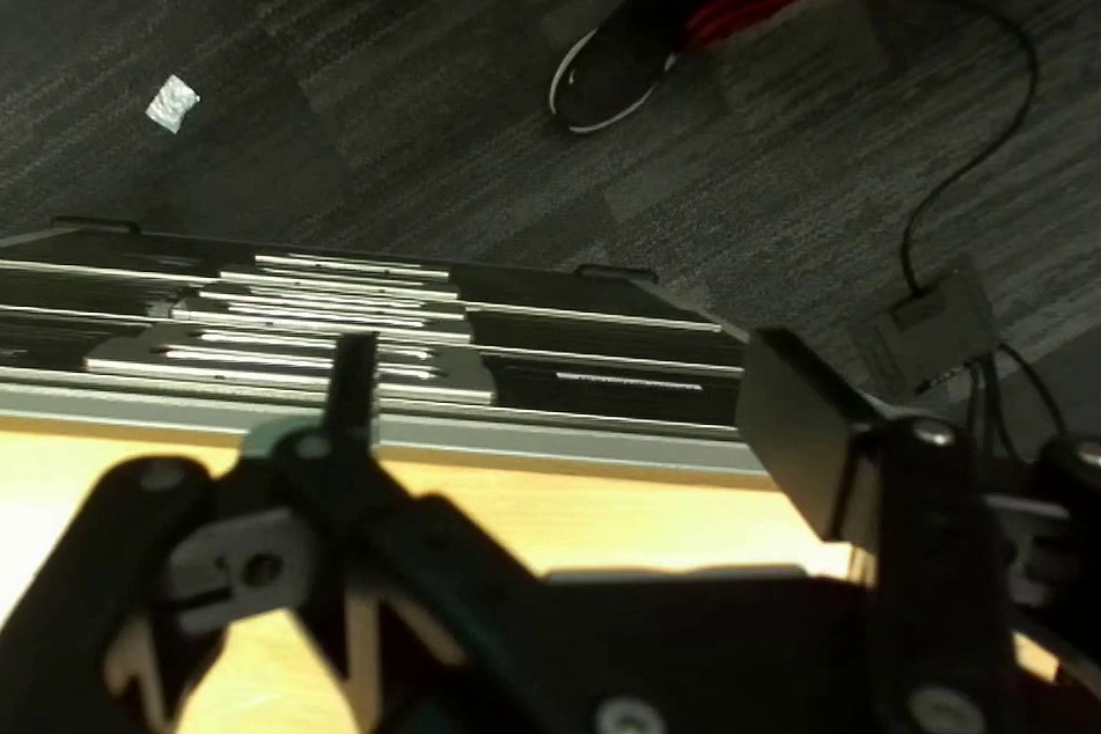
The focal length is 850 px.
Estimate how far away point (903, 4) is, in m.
1.17
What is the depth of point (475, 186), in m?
1.21
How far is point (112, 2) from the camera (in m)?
1.13
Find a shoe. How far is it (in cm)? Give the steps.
Position in the image: (617, 61)
Opposite edges: (558, 118), (660, 28)
Apparent span = √((660 − 558)² + (118 − 28)²) = 136 px
True span ≈ 17.1 cm
Distance = focal length × true span / apparent span = 850 × 17.1 / 136 = 106.9 cm
